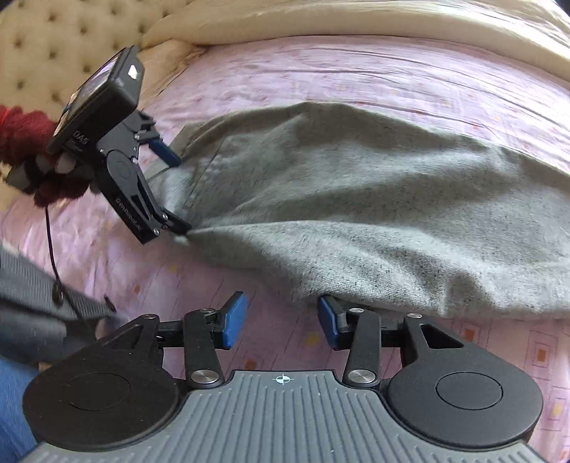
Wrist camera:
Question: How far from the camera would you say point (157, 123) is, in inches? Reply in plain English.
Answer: Relative to the camera, point (157, 123) sits at a depth of 19.7 in.

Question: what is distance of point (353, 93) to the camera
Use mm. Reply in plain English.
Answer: In this image, the depth of point (353, 93) is roughly 358 mm.

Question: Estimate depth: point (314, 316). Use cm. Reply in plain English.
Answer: The estimated depth of point (314, 316) from the camera is 19.3 cm.

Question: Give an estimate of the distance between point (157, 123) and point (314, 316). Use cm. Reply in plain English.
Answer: The real-world distance between point (157, 123) and point (314, 316) is approximately 53.0 cm.

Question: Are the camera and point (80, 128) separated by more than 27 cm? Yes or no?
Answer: no

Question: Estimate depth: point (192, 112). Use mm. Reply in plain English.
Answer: Measured from the camera, point (192, 112) is 466 mm away.

